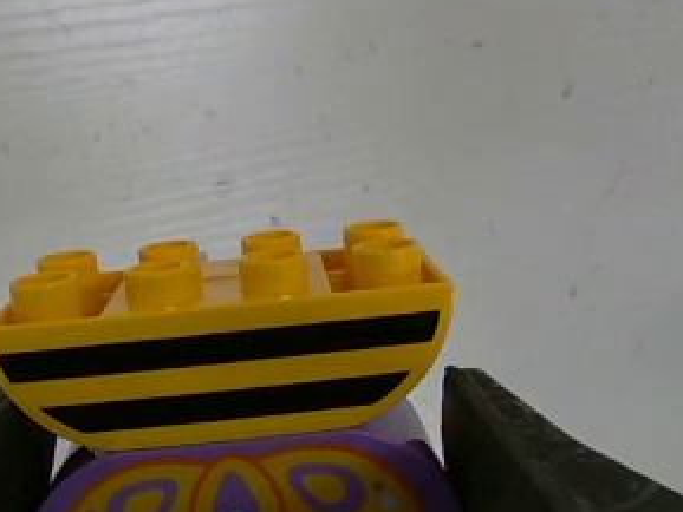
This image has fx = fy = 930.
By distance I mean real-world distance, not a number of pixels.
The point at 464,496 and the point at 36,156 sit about 6.0 inches from each other.
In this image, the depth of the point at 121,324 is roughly 4.7 inches.
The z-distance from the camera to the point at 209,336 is 4.6 inches.
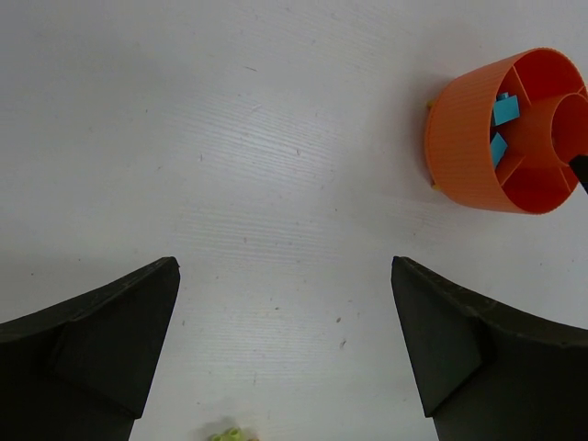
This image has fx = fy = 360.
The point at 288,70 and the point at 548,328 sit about 11.8 inches from each other.
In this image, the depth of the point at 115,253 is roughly 11.0 inches.
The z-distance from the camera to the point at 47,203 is 10.2 inches.
